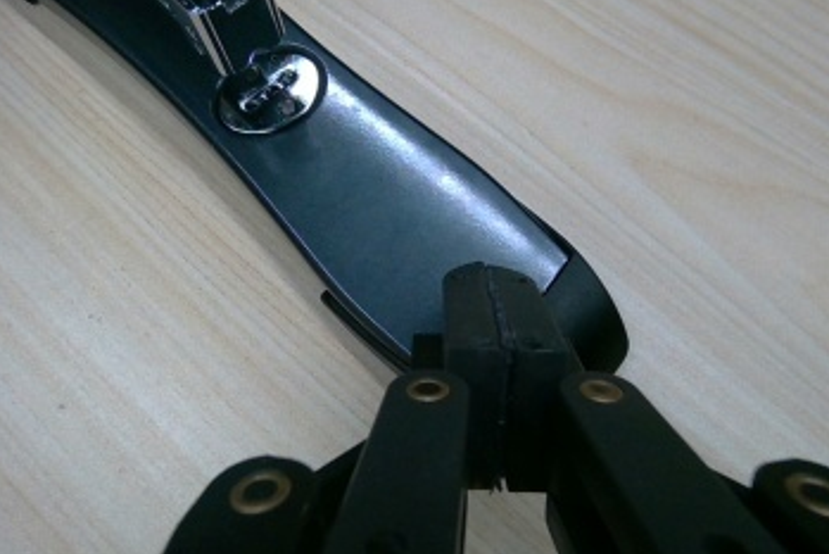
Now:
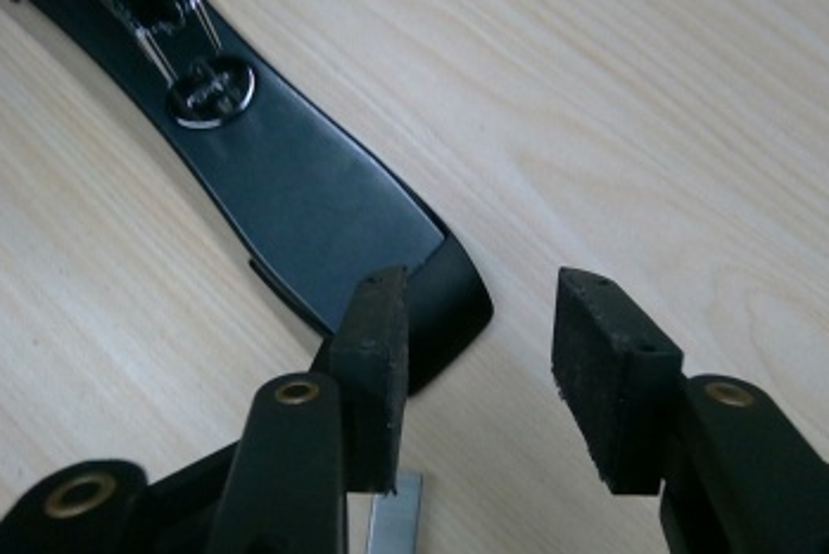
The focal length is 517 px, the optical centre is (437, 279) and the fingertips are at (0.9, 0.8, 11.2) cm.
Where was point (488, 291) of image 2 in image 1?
[621, 318]
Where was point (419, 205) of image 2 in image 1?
[533, 220]
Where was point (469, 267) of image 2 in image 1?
[599, 290]
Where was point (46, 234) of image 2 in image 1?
[72, 271]
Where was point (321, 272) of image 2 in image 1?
[419, 305]
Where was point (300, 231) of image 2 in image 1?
[389, 256]
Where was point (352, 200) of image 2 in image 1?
[452, 218]
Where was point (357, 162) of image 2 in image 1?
[455, 172]
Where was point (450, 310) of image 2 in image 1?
[582, 337]
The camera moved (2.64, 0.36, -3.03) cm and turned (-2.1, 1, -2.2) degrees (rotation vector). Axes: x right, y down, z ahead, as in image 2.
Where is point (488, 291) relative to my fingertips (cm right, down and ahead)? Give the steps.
Same point in image 1: (621, 318)
Lens distortion: small
Corrected for the turn = (621, 318) rotated by (2.1, -1, 2.2) degrees = (609, 306)
Parallax in x = 609 − 488 = 121 px
Pixels from centre = 609 − 437 = 172 px
Depth = (focal length × move right − pixels from centre × move ahead) ÷ parallax = (517 × 2.64 − 172 × (-3.03)) ÷ 121 = (1364.88 − (-521.16)) ÷ 121 = 1886.04 ÷ 121 = 15.6 cm
Right of the camera = (x − centre x) × depth ÷ focal length = (488 − 437) × 15.6 ÷ 517 = 1.5 cm
Down from the camera = (y − centre y) × depth ÷ focal length = (291 − 279) × 15.6 ÷ 517 = 0.4 cm
Offset = (right, down, depth) − fingertips = (1.5, 0.4, 15.6) − (0.9, 0.8, 11.2) = (0.6, -0.4, 4.4) cm
Between the fingers? no
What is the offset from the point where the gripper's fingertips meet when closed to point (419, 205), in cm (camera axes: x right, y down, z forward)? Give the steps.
Same point in image 1: (533, 220)
Lens distortion: small
Corrected for the turn = (533, 220) rotated by (2.1, -1, 2.2) degrees = (527, 205)
Parallax in x = 527 − 419 = 108 px
Pixels from centre = 527 − 437 = 90 px
Depth = (focal length × move right − pixels from centre × move ahead) ÷ parallax = (517 × 2.64 − 90 × (-3.03)) ÷ 108 = (1364.88 − (-272.7)) ÷ 108 = 1637.58 ÷ 108 = 15.2 cm
Right of the camera = (x − centre x) × depth ÷ focal length = (419 − 437) × 15.2 ÷ 517 = -0.5 cm
Down from the camera = (y − centre y) × depth ÷ focal length = (205 − 279) × 15.2 ÷ 517 = -2.2 cm
Offset = (right, down, depth) − fingertips = (-0.5, -2.2, 15.2) − (0.9, 0.8, 11.2) = (-1.4, -3.0, 4.0) cm
Between the fingers? no
